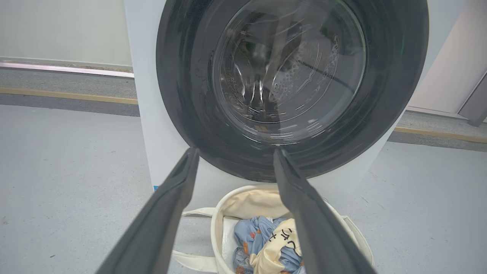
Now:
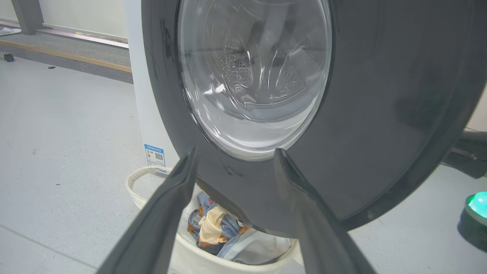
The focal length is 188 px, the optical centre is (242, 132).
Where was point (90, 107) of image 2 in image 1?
[59, 149]
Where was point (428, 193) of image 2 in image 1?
[409, 172]
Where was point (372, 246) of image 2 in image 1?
[387, 233]
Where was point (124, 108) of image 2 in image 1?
[101, 143]
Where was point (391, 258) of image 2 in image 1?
[404, 240]
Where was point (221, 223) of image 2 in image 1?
[280, 258]
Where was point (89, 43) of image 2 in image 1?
[39, 72]
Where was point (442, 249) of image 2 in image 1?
[437, 220]
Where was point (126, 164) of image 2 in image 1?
[128, 211]
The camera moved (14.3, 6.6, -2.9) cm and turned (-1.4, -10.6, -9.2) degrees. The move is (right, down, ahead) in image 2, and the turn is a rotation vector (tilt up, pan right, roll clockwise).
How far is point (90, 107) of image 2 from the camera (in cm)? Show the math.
In image 1: (59, 149)
Lens distortion: too large to triangulate
Depth ≈ 94.9 cm
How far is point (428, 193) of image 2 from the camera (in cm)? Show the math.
In image 1: (409, 172)
Lens distortion: too large to triangulate
Depth ≈ 81.2 cm
